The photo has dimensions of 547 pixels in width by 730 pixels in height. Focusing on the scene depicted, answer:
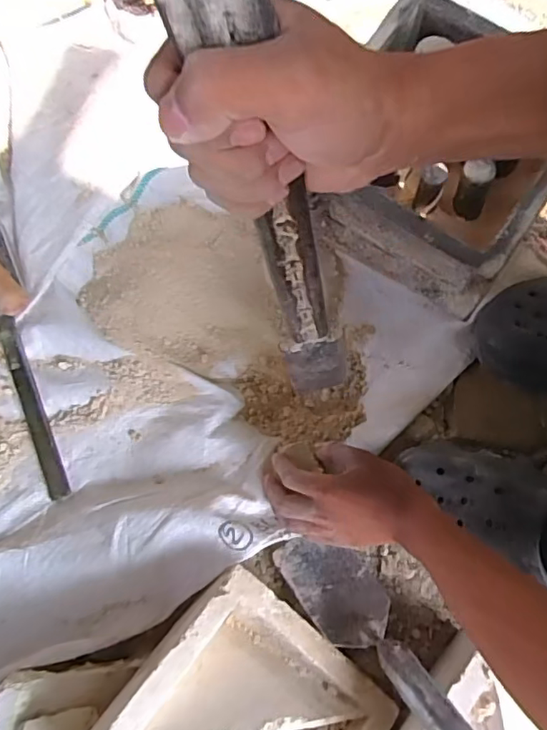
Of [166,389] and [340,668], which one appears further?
[166,389]

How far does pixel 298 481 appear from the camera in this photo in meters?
0.502

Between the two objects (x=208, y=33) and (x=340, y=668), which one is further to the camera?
(x=340, y=668)

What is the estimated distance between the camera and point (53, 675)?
1.648ft

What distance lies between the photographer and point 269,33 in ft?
0.635

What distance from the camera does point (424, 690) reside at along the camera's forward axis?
0.418m

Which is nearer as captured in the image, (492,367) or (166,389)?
(492,367)

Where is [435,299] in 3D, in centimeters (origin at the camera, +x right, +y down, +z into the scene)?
(18.0, -7.2, 60.8)

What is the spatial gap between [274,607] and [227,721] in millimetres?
94

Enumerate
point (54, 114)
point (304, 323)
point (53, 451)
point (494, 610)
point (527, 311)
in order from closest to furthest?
point (494, 610), point (304, 323), point (527, 311), point (53, 451), point (54, 114)

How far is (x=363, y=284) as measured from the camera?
25.15 inches

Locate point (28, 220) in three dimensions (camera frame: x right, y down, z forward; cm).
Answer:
(-27.0, -16.0, 64.7)

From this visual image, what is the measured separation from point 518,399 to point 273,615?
335mm

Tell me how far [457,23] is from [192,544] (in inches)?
22.98

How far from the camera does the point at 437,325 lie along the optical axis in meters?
0.602

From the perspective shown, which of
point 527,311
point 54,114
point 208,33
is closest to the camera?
point 208,33

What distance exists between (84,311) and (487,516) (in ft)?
1.533

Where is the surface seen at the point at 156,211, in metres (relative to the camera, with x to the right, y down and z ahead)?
(-0.134, -0.177, 0.664)

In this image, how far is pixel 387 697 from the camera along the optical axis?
48.7 centimetres

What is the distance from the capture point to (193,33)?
0.189 m

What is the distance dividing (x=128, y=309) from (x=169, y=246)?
3.41 inches

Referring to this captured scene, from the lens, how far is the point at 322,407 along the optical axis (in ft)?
1.999

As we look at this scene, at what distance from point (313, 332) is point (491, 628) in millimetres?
230
